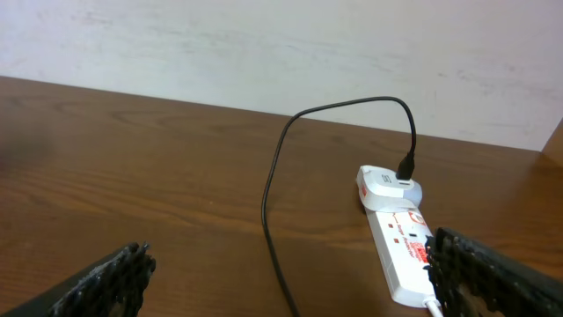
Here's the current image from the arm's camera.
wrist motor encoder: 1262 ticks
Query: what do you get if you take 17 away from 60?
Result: forty-three
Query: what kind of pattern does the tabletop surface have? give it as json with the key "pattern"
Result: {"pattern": "wood grain"}
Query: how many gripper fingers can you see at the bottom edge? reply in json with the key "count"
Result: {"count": 2}
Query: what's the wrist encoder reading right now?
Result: the wrist encoder reads 1262 ticks.
Query: After a 40 cm push forward along its pointing axis, is the end effector still shy of the charger @ (383, 182)? Answer in JSON.
Result: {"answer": false}
Query: If the gripper were to line up with the charger @ (383, 182), would it shift left or right? Answer in JSON.
Result: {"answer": "right"}
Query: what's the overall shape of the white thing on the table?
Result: long and boxy
